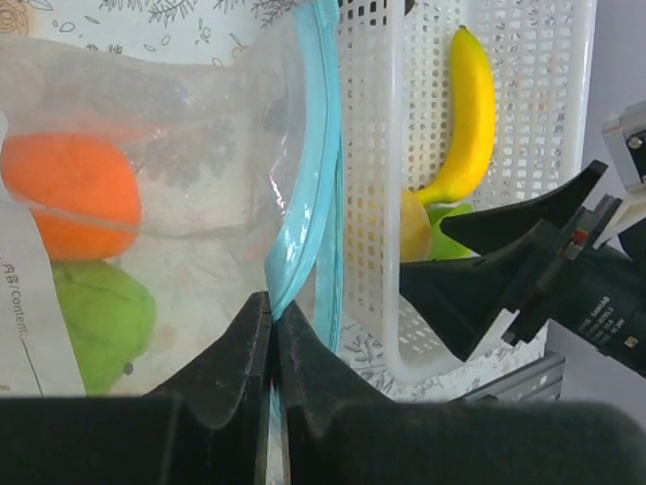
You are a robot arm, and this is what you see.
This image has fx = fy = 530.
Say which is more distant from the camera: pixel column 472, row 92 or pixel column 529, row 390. Pixel column 529, row 390 is more distant.
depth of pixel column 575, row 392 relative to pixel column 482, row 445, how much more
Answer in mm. It's 791 mm deeper.
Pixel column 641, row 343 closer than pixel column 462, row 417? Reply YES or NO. NO.
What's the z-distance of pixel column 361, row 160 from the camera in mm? It's about 350 mm away.
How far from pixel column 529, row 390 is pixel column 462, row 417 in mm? Estimated: 816 mm.
